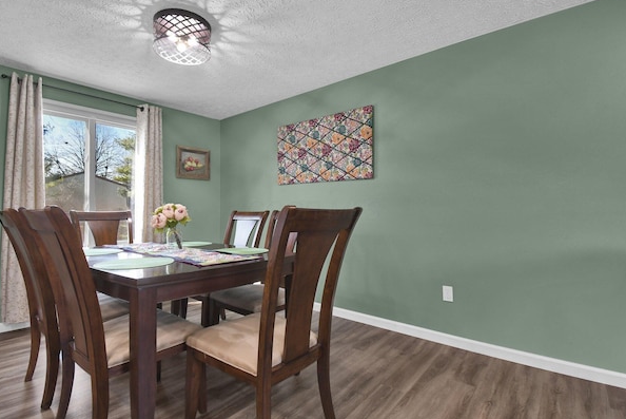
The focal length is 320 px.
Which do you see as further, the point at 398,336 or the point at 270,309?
the point at 398,336

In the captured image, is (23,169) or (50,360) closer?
(50,360)

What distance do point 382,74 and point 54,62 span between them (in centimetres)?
287

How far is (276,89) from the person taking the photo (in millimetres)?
3383

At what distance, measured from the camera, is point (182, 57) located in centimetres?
229

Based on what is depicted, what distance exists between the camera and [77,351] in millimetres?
1349

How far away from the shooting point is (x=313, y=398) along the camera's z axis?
5.61ft

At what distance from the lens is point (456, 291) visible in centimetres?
243

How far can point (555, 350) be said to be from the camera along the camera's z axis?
203cm

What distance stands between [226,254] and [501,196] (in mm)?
1918

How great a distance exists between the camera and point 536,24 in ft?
6.99

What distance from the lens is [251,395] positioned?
1.74 m

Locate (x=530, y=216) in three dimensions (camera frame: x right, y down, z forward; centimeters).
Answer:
(147, 5, 214)

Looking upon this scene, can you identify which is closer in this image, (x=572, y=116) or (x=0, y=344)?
(x=572, y=116)

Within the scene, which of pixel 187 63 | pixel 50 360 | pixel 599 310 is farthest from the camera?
pixel 187 63

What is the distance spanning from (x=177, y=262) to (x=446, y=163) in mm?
2060

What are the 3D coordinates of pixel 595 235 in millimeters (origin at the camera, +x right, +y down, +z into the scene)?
(1721, 160, 1923)

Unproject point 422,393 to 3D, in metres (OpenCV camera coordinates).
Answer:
(0.61, 1.03, 1.77)

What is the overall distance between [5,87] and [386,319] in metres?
3.91

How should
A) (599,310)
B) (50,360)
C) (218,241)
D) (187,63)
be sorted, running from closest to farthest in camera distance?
(50,360)
(599,310)
(187,63)
(218,241)

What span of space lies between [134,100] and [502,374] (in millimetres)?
4289

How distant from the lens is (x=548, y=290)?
2.06 m

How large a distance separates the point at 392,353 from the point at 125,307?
1.79 meters
